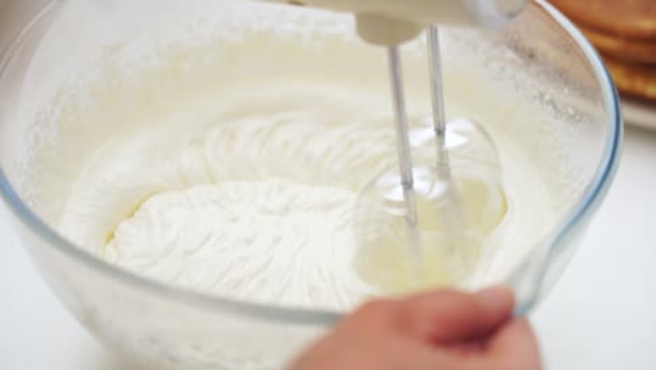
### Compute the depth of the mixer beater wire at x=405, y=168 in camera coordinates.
0.769m.

